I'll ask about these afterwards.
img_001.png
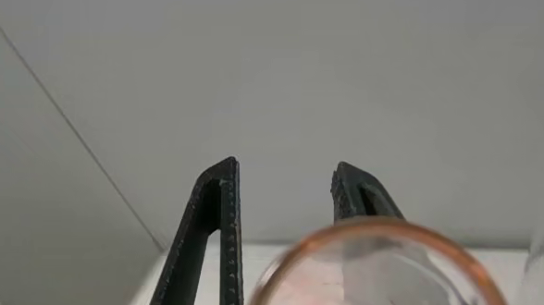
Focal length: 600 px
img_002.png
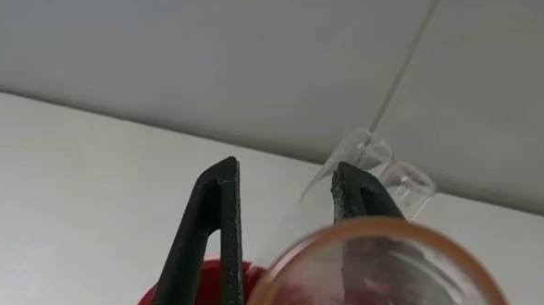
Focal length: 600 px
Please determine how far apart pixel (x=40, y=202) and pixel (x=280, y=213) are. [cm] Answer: Estimated: 14.8 cm.
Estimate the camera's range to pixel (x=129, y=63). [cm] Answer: The depth is 36.5 cm.
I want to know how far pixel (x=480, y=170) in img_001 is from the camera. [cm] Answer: Its depth is about 37.3 cm.
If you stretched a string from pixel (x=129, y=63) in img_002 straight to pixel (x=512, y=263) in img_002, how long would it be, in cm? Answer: It's about 27.0 cm.
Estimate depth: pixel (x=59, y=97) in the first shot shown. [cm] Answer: The depth is 47.7 cm.
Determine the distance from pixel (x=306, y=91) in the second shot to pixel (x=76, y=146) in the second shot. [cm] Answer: About 15.2 cm apart.
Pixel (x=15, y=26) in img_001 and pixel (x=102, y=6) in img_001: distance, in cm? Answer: Roughly 8.9 cm in a straight line.
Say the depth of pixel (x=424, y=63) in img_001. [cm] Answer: The depth is 33.8 cm.
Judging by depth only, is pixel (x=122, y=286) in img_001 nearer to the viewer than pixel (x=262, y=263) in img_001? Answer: no
